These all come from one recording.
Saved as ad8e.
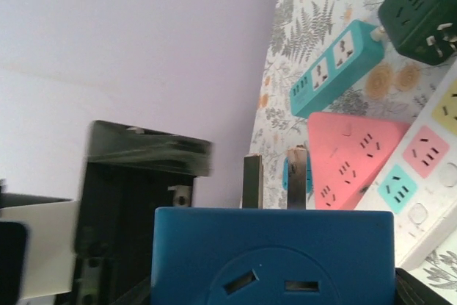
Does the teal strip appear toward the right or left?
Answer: right
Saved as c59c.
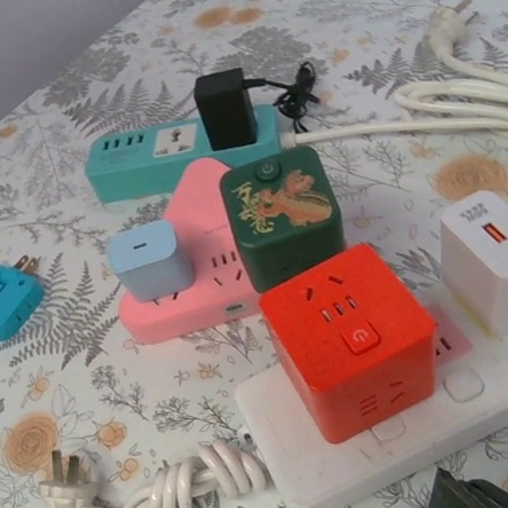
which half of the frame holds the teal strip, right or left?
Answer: left
